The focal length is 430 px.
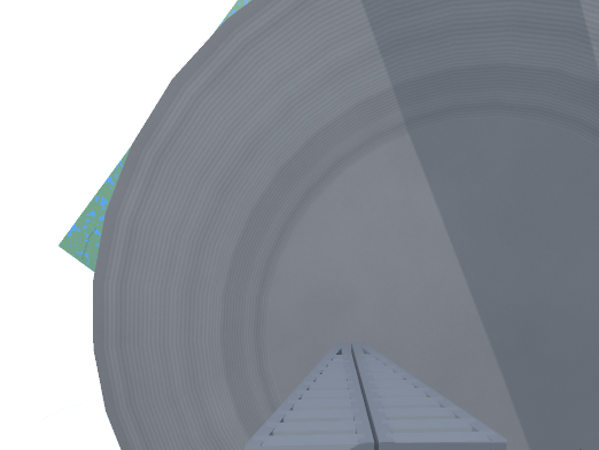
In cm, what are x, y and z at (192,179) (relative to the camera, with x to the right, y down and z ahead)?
(-3.4, -1.4, 14.0)

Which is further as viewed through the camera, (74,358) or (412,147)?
(74,358)

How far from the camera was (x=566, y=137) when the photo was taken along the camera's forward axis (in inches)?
5.57

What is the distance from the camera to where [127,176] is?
13.7cm

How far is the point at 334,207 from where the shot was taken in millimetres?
149

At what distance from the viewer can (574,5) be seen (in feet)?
0.417

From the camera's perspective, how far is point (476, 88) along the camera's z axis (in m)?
0.138

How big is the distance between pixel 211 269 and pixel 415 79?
0.298ft

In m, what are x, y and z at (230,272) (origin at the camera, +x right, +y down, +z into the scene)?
(-0.024, 0.016, 0.149)

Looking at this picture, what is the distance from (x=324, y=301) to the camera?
0.154 meters

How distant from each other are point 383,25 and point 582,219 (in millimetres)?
95

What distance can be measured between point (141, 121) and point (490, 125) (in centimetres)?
11.7

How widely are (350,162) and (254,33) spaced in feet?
0.160

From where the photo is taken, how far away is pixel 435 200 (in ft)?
0.481

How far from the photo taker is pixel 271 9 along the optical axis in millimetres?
128

